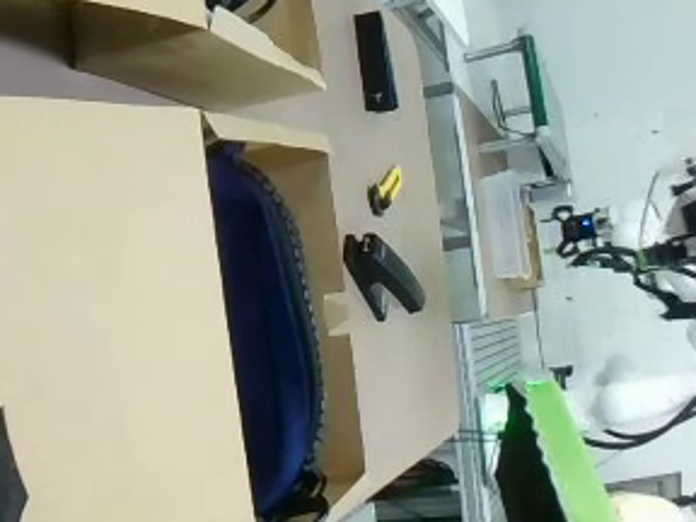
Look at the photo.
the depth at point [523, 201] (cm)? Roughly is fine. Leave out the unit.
268
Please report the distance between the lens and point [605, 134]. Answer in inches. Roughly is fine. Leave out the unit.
149
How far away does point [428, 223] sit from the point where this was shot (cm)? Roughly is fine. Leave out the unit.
119
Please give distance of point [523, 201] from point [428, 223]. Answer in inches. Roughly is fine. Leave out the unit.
61
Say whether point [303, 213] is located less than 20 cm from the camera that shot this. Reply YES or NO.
NO
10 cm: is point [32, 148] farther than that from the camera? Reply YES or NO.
YES
